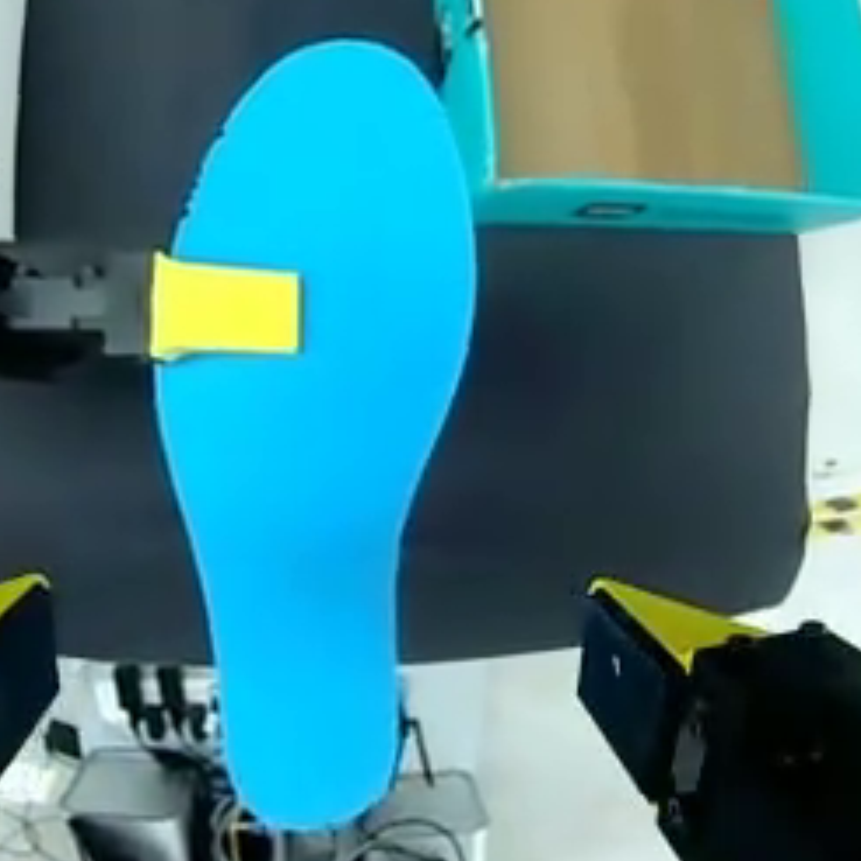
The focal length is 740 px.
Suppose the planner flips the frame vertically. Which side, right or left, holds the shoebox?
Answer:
right
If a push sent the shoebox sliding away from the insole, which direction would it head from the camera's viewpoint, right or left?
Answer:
right
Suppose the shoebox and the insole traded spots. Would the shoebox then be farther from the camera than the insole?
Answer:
no
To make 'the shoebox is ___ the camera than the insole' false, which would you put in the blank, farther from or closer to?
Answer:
closer to
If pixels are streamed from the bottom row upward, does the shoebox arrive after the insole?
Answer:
yes
